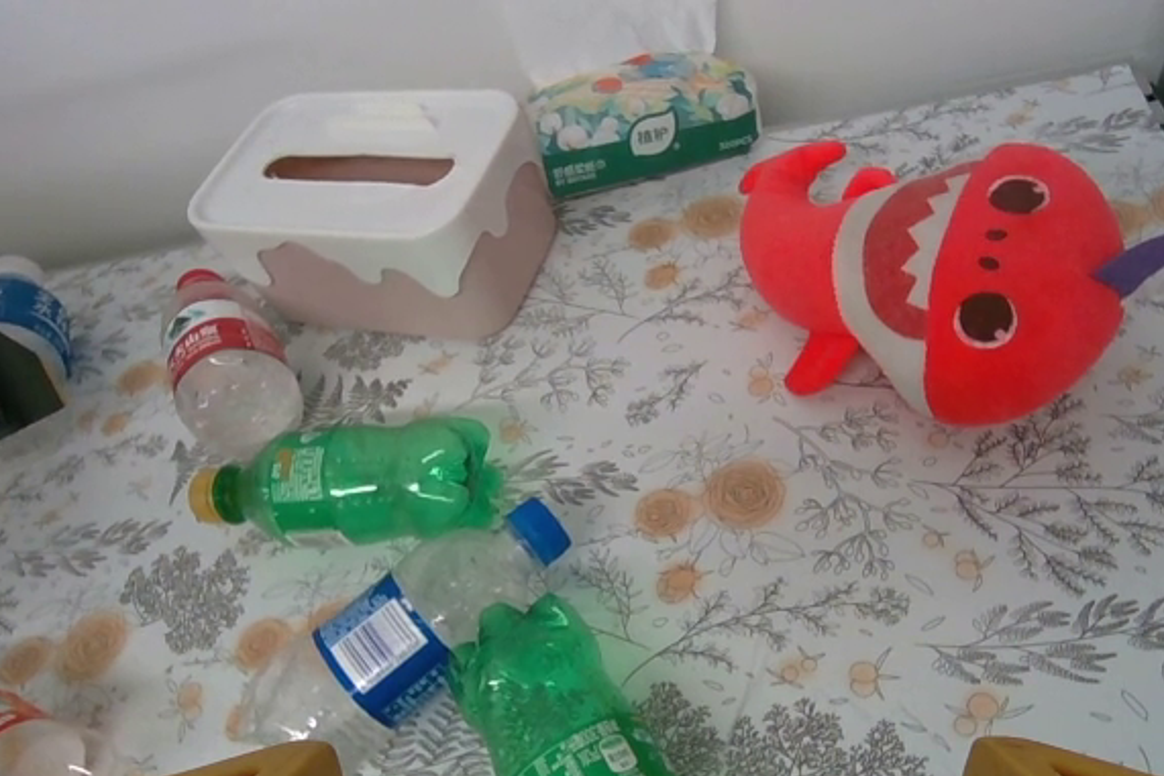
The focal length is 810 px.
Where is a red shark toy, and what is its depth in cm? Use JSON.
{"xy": [979, 275], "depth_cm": 32.5}
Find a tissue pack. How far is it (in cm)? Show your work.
Location: (635, 121)
Edge pixels: (541, 144), (752, 88)
Apparent size = √((752 - 541)² + (144 - 88)²) = 218 px
Real size ≈ 13.5 cm
Distance = focal length · real size / apparent size = 810 · 13.5 / 218 = 50.2 cm
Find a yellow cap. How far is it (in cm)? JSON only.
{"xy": [200, 489], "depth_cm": 41.2}
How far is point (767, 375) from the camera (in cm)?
42.9
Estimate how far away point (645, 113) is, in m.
0.481
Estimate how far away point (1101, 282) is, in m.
0.321
